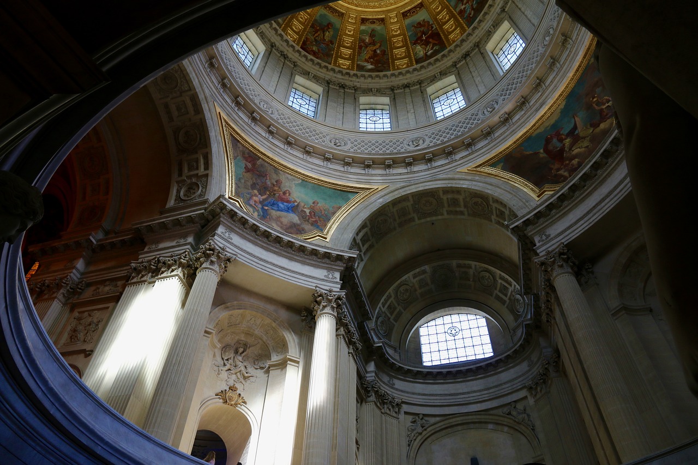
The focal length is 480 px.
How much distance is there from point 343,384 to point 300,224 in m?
5.52

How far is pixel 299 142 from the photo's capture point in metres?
17.9

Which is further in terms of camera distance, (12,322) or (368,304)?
(368,304)

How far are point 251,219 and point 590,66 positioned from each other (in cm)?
1091

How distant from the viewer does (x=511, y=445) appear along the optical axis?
1609cm

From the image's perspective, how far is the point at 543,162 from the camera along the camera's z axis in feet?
49.8

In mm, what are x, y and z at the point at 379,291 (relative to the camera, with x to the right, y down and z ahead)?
(1239, 2412, 19531)

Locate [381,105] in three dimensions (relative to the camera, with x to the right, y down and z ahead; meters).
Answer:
(1.53, -5.99, 22.47)

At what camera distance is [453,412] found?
1748 cm

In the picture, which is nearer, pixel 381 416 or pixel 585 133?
pixel 585 133

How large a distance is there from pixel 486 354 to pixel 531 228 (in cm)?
753

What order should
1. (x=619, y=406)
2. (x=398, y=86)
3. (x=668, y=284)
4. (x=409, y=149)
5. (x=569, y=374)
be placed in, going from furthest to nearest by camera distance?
(x=398, y=86) > (x=409, y=149) > (x=569, y=374) > (x=619, y=406) > (x=668, y=284)

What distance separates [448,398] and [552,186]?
8656 millimetres

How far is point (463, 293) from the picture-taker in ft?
68.6

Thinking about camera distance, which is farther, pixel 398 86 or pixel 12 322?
pixel 398 86

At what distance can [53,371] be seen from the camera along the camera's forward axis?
6.10m

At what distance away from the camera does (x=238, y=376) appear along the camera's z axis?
12.6 metres

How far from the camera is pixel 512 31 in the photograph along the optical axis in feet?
65.5

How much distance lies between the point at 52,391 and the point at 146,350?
4.39 meters

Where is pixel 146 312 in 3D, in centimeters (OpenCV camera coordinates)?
(-470, 186, 1106)

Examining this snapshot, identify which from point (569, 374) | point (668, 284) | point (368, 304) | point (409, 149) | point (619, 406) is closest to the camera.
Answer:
point (668, 284)

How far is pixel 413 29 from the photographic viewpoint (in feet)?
81.0

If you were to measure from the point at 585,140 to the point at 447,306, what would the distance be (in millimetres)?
9504
